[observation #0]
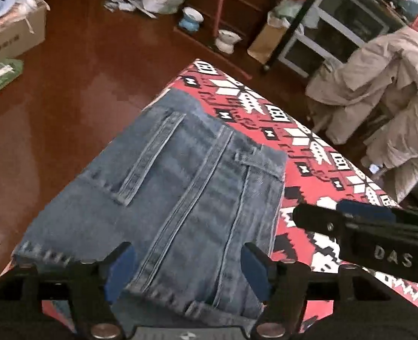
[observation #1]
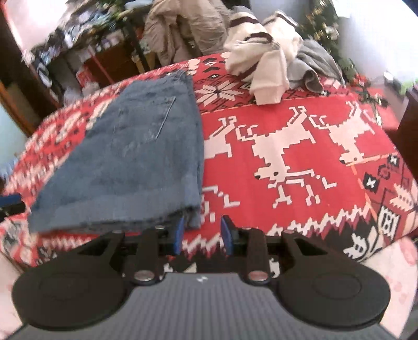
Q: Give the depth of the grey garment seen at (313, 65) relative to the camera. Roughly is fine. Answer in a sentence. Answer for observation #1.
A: The grey garment seen at (313, 65) has a depth from the camera of 0.3 m.
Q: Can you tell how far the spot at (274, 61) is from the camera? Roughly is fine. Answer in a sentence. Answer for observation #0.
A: Along the camera's viewing axis, the spot at (274, 61) is 1.4 m out.
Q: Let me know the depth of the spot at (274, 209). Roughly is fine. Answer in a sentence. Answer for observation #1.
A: The picture puts the spot at (274, 209) at a depth of 0.2 m.
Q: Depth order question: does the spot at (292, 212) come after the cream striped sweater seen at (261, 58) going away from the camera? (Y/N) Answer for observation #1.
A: N.
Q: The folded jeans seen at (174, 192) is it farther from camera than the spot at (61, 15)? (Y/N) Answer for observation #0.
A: N.
